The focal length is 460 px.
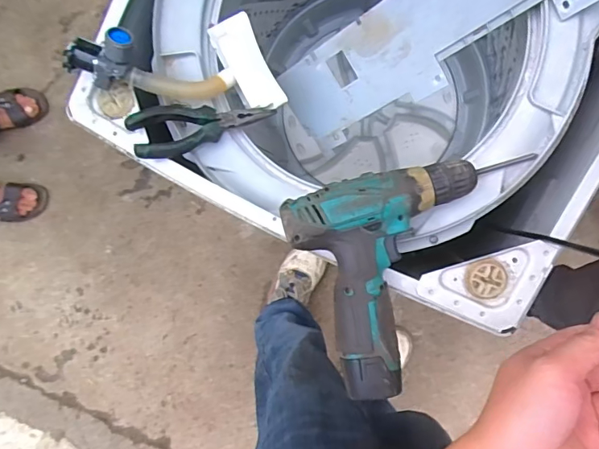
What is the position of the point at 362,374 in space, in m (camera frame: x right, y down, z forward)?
(0.056, 0.132, 0.407)

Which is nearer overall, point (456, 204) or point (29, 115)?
point (456, 204)

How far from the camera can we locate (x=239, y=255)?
1.282 m

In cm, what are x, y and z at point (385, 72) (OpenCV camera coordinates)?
(10.0, -17.8, 54.0)

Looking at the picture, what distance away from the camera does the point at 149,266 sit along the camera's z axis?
1.296 meters

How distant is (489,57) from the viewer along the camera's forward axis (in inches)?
31.29

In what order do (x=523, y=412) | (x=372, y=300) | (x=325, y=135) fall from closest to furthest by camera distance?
1. (x=523, y=412)
2. (x=372, y=300)
3. (x=325, y=135)

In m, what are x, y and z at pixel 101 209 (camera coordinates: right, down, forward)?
(-0.557, -0.042, 1.314)

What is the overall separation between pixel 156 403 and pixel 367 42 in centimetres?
116.2

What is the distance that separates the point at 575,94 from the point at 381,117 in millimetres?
445

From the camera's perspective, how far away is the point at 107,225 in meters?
1.318

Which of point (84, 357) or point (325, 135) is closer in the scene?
point (325, 135)

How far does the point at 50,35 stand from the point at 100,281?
694 mm

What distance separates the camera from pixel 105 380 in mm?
1318

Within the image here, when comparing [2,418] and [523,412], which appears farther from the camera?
[2,418]

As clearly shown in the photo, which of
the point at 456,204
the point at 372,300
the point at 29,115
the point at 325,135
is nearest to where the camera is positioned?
the point at 372,300

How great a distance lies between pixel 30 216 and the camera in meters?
1.307

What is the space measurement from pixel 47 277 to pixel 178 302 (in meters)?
0.385

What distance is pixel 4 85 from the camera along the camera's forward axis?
4.341 ft

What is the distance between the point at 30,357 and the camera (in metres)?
1.343

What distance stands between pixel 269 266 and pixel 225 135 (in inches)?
31.01

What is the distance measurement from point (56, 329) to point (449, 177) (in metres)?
1.277

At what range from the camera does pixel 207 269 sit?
50.94 inches
